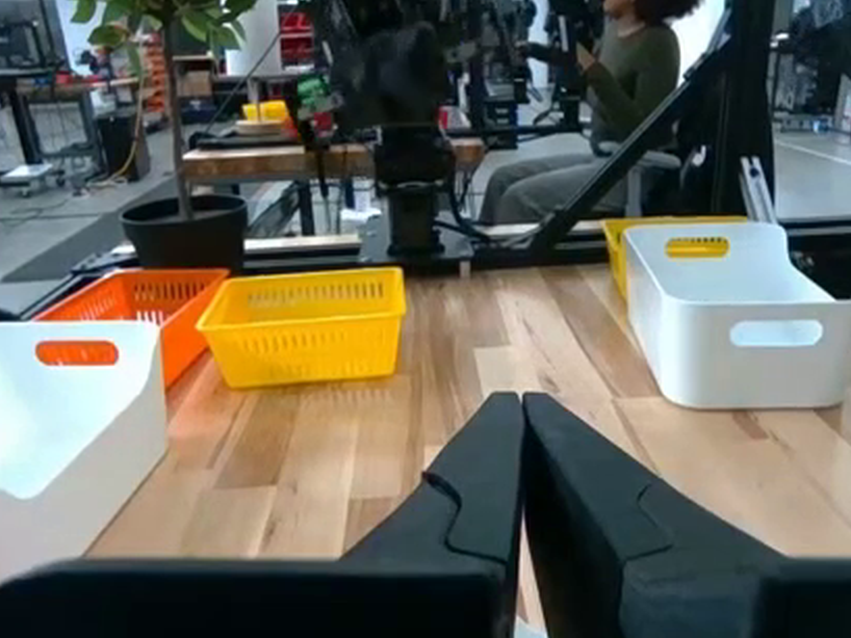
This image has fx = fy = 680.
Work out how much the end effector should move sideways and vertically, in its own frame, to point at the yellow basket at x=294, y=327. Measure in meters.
The gripper should go 0.146 m left and 0.133 m down.
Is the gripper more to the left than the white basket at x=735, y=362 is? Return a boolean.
true
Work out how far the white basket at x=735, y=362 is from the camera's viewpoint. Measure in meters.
0.449 m.
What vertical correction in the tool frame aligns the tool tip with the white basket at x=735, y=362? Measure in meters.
The TCP, moving up or down in the tool frame to center on the white basket at x=735, y=362, needs to go 0.131 m down.
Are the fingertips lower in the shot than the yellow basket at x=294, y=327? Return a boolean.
True.
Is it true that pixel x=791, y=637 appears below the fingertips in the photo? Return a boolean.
True.
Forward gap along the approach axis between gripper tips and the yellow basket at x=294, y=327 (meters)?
About 0.385 m along the axis.
